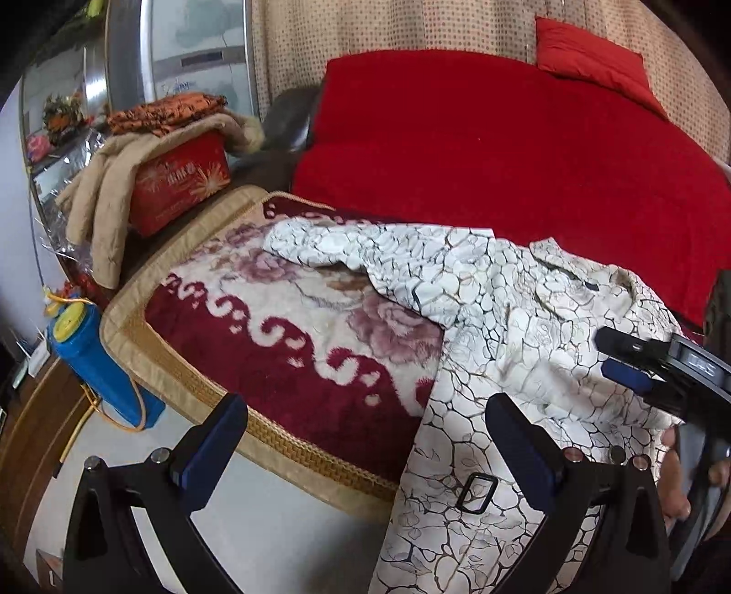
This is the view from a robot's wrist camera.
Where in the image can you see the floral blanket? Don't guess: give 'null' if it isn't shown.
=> [293, 329]
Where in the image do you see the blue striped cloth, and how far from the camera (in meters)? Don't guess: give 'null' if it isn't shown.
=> null
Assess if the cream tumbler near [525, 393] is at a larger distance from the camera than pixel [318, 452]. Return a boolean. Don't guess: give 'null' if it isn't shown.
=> null
